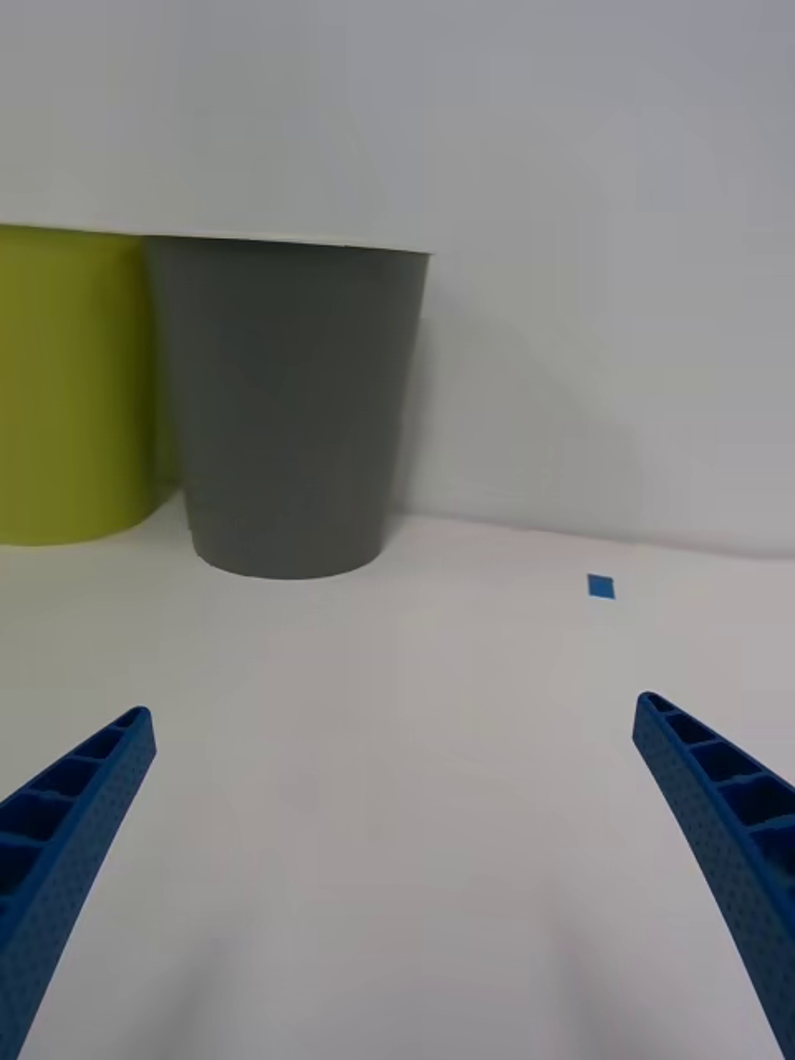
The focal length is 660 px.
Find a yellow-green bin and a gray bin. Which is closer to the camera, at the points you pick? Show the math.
Yellow-green bin: at (75, 390), depth: about 46.3 cm
Gray bin: at (290, 406), depth: about 41.5 cm
Comparison: 41.5 < 46.3
Closer: gray bin
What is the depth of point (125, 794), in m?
0.129
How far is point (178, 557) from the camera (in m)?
0.500
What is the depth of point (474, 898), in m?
0.242
